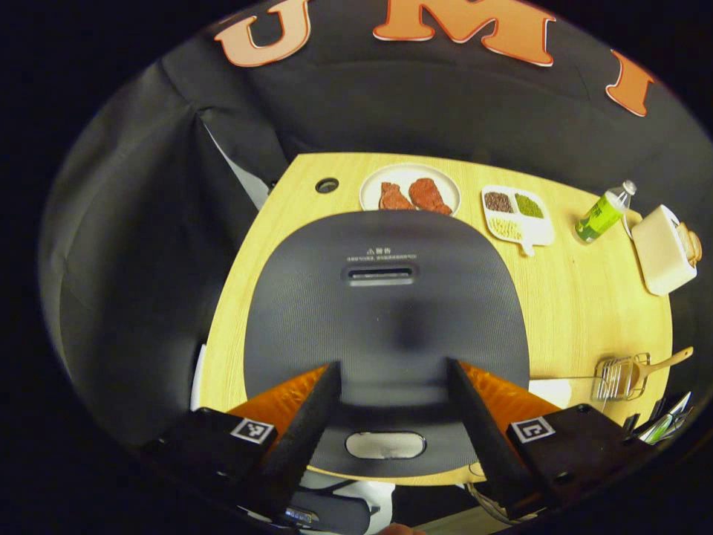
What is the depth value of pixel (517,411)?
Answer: 6.9 centimetres
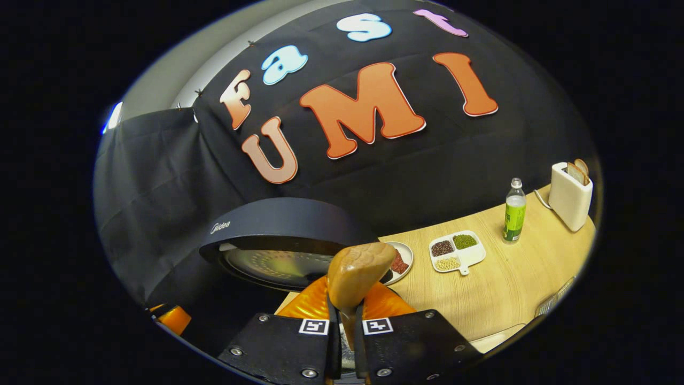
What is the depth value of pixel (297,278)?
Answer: 23.2 centimetres
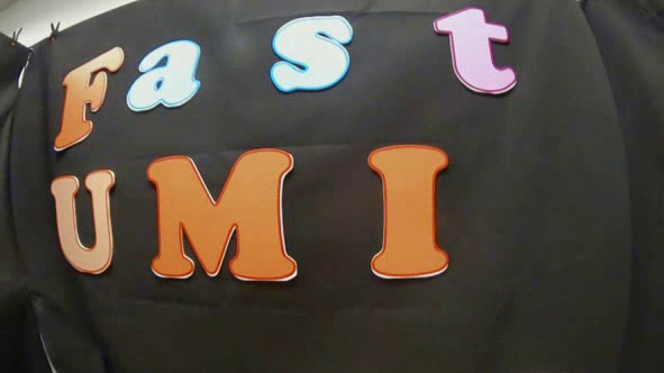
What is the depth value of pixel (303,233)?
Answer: 72.3 centimetres
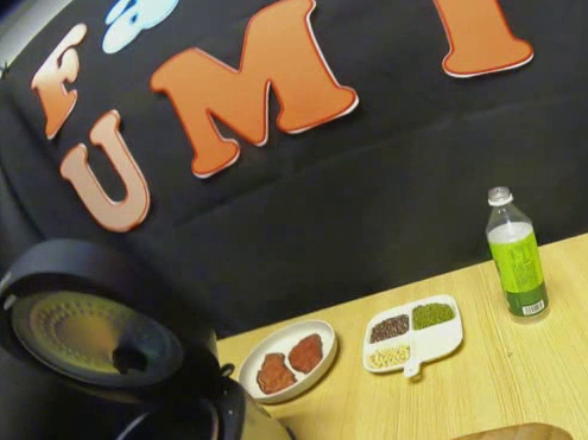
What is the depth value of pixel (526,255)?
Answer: 38.3 centimetres
